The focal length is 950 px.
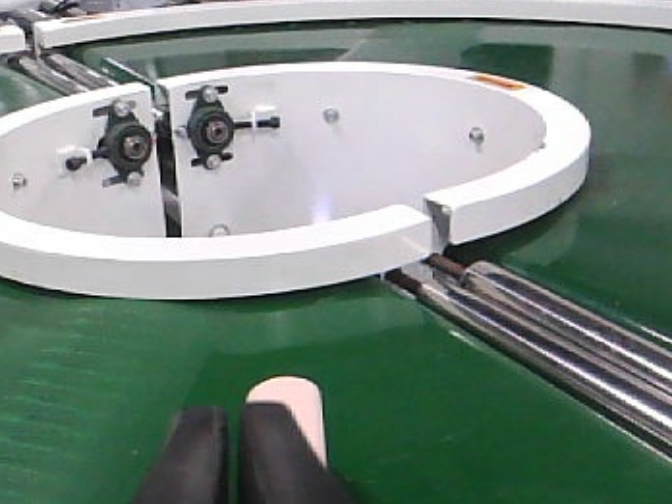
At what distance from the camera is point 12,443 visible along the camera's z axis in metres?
0.528

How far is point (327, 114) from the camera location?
1.187 metres

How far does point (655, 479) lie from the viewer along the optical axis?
500 millimetres

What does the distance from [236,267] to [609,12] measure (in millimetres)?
1057

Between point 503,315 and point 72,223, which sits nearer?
point 503,315

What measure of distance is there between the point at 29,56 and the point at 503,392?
1160 mm

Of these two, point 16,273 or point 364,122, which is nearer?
point 16,273

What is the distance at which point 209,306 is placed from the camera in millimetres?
673

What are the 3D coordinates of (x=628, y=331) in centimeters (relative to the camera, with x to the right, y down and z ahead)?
(18.6, 5.0, 64.1)

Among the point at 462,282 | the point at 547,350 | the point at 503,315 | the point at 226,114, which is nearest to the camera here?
the point at 547,350

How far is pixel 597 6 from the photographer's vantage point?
5.055 ft

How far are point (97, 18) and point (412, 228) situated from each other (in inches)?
42.50

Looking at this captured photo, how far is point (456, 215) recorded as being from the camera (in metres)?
0.737

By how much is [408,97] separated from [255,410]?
3.459 feet

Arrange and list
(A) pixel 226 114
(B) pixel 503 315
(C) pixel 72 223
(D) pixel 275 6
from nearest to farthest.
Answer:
1. (B) pixel 503 315
2. (C) pixel 72 223
3. (A) pixel 226 114
4. (D) pixel 275 6

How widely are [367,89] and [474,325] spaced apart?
57.4 cm

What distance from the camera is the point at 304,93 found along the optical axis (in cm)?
118.3

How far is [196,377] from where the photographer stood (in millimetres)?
590

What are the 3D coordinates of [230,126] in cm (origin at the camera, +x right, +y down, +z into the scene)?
(-12.8, -15.6, 116.5)

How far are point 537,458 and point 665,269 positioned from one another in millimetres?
271

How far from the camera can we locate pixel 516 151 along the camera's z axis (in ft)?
3.233

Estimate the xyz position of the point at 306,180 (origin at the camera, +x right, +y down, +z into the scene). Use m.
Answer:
(-0.037, -0.090, 1.199)

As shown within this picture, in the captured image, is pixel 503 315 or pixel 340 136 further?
pixel 340 136
